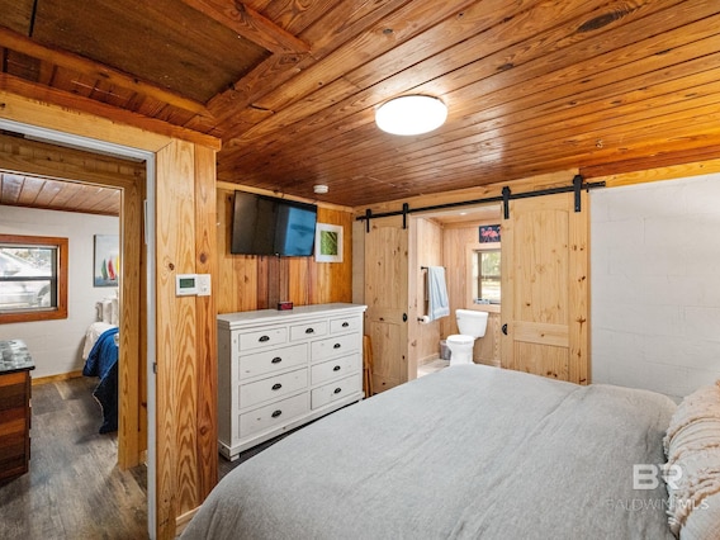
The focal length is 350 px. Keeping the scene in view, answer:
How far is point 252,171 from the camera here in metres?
2.78

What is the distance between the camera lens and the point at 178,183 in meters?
1.80

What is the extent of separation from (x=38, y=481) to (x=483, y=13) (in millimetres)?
3578

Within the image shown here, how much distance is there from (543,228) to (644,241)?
0.64 meters

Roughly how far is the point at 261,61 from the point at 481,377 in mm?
2014

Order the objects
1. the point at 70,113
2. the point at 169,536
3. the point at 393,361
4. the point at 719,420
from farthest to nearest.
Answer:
1. the point at 393,361
2. the point at 169,536
3. the point at 70,113
4. the point at 719,420

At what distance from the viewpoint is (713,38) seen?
1256 millimetres

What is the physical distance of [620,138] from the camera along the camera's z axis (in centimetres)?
219

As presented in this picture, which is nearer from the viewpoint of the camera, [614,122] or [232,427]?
[614,122]

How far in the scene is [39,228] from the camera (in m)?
4.27

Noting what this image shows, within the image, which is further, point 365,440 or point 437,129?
point 437,129

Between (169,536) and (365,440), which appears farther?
(169,536)

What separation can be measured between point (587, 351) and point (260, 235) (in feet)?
9.43

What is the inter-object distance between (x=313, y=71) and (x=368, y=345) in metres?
3.10

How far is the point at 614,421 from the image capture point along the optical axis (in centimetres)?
157

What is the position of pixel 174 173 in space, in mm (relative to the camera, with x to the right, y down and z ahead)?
(-985, -513, 1785)

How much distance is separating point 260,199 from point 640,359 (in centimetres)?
324

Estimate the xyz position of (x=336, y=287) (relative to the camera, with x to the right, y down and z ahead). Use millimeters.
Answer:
(-292, 205, 4147)

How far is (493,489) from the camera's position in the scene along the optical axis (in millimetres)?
1082

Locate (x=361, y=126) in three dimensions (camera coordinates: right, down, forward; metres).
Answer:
(0.01, -0.79, 1.92)

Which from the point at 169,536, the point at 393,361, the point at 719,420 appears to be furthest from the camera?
the point at 393,361

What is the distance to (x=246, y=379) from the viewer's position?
2.67 meters

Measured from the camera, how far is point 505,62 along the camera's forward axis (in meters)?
1.35
